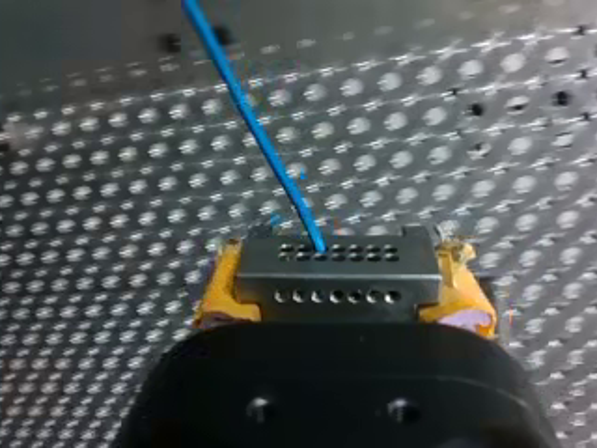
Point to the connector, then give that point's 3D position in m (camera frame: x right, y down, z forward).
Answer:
[338,260], at (0.008, 0.008, 0.116)

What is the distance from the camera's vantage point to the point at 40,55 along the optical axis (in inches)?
13.25

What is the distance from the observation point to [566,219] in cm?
28.0

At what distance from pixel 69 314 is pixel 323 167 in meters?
0.214

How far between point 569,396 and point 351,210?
0.537 feet

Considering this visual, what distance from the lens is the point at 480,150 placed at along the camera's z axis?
0.926 ft

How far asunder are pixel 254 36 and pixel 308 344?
24.5 cm

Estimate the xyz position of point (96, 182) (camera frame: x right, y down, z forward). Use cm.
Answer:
(-12.4, -2.6, 35.5)

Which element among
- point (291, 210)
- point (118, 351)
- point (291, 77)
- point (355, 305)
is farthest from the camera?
point (118, 351)

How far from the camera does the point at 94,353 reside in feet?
1.321

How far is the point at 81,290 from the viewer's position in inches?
15.16

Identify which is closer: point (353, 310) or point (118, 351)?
point (353, 310)

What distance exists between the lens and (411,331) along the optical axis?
0.277 feet

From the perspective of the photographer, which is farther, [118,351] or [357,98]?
[118,351]

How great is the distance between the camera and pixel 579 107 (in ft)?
0.861

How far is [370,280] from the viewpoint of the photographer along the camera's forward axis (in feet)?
0.363

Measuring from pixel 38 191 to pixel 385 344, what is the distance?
34.0 cm

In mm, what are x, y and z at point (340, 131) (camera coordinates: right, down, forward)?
(23, -50, 300)
